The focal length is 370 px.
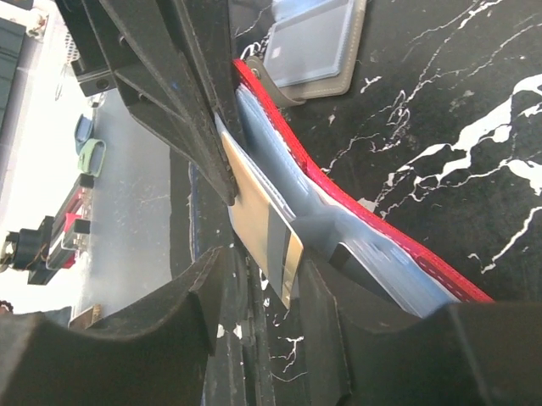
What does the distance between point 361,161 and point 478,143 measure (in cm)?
6.9

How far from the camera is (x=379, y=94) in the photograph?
0.755 ft

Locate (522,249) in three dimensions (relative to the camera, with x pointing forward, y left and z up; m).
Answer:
(0.155, -0.106, -0.020)

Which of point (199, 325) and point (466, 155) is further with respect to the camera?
point (466, 155)

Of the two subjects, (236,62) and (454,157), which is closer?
(236,62)

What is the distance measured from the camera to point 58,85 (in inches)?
33.47

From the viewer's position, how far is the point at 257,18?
371 mm

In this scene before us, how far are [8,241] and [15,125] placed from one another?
64.77 inches

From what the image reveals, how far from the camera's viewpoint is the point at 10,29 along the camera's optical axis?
7.947 feet

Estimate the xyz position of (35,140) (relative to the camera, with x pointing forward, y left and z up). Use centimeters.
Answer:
(222.7, 145.3, 38.7)

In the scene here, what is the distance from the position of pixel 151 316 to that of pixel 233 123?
0.284 feet

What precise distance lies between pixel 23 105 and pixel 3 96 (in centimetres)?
11.2

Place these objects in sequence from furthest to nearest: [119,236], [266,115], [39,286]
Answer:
1. [39,286]
2. [119,236]
3. [266,115]

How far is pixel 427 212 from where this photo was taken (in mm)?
191

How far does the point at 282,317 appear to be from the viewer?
260 mm

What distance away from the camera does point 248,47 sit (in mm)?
374

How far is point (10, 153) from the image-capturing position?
2119mm

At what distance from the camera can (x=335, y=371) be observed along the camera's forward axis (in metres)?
0.07

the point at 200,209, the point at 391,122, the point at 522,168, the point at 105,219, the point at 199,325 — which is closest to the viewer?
the point at 199,325

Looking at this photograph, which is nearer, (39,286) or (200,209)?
(200,209)

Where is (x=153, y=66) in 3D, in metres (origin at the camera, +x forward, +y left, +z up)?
(0.131, 0.042, 0.049)

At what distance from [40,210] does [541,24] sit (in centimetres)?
241.7

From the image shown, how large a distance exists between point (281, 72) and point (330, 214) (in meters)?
0.22
